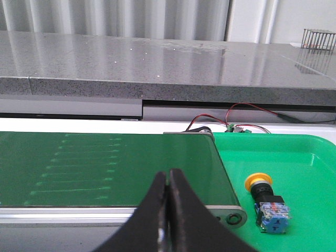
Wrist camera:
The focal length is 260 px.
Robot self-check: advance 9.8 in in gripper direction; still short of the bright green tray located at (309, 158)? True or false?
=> True
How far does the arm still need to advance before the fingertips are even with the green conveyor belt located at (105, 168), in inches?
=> About 6.9 in
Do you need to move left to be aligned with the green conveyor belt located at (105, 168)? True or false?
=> True
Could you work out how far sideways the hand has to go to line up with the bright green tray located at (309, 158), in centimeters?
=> 25.5 cm to the right
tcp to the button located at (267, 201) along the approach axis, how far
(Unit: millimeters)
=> About 174 mm
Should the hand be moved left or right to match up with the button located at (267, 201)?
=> Right
